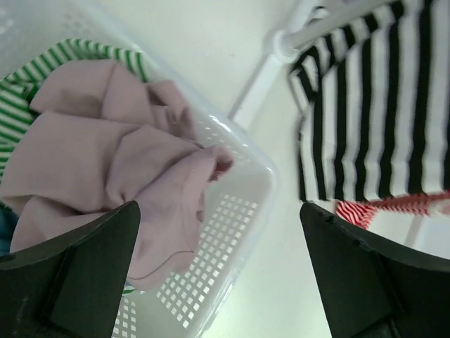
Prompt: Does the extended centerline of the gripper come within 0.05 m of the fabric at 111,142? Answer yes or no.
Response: No.

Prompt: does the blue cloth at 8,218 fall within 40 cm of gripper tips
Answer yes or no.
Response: Yes.

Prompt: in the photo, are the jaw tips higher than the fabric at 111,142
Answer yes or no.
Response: No.

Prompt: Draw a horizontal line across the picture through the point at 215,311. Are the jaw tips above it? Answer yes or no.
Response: Yes.

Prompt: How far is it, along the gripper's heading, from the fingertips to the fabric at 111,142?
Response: Along the gripper's pointing direction, the fabric at 111,142 lies ahead of the fingertips by 9.3 cm.

